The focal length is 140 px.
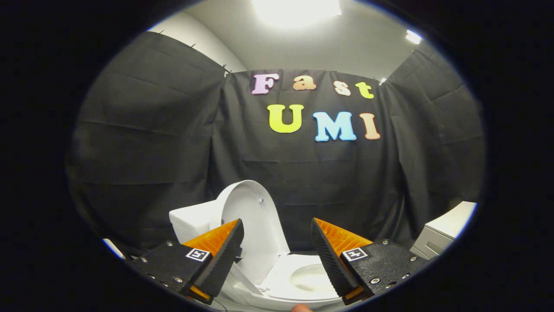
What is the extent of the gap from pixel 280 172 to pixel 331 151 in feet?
1.565

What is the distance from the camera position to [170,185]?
71.5 centimetres

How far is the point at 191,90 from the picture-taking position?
2.985ft

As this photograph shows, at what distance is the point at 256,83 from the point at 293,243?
190.0 cm

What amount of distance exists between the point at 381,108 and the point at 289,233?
173.9 cm

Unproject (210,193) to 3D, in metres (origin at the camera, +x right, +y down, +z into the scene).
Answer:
(-0.580, 0.303, 1.037)

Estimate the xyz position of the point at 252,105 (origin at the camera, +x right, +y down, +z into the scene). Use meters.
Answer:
(-0.283, -0.619, 1.259)

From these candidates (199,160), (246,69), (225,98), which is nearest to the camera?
(199,160)

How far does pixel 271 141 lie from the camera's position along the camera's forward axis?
47.18 inches

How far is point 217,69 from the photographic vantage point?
3.934 ft

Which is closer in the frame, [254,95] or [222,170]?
[222,170]

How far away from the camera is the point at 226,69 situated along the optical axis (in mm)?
1386

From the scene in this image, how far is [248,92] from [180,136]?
88.9 cm

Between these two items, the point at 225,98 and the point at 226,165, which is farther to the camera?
the point at 225,98

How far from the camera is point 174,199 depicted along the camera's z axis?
72.0 centimetres

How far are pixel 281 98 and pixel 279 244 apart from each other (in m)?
1.403

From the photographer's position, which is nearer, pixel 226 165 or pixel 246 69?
pixel 226 165

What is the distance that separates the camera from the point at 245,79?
1.353 metres

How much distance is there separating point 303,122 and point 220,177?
2.932 feet

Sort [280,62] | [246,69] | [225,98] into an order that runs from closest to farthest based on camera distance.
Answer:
1. [225,98]
2. [280,62]
3. [246,69]

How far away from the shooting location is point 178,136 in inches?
32.38

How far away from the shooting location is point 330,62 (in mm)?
2172

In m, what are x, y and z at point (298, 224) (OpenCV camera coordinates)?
(0.141, 0.592, 1.055)
